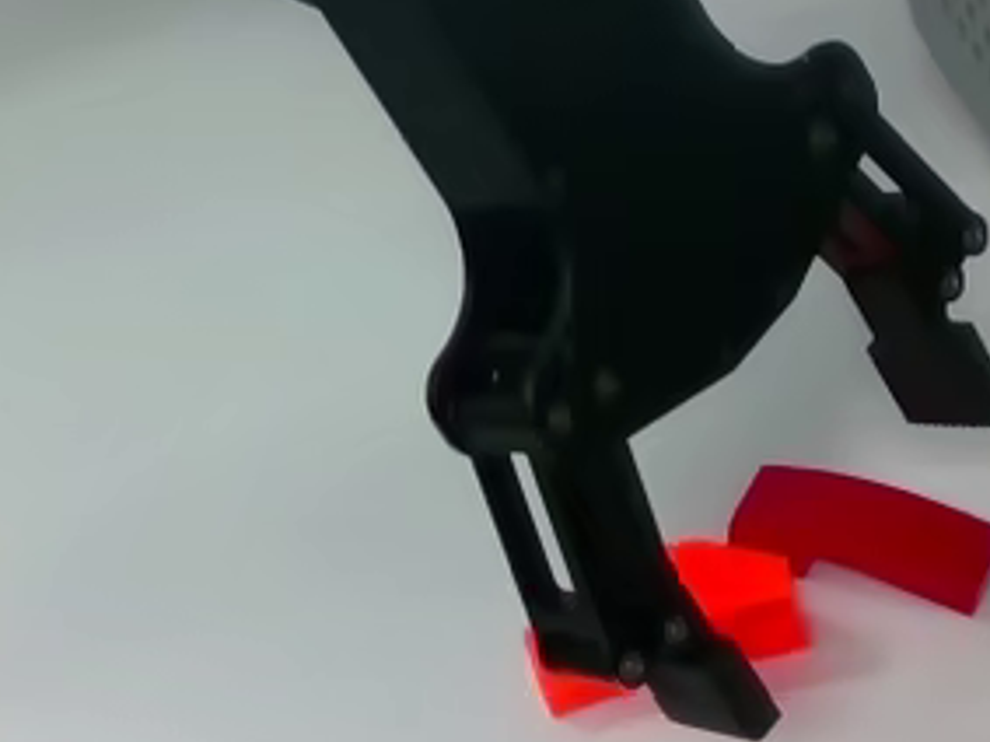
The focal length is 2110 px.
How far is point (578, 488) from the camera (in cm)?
30.3
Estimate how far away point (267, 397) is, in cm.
50.4
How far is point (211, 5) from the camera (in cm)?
64.6
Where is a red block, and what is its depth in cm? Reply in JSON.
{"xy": [921, 547], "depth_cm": 39.5}
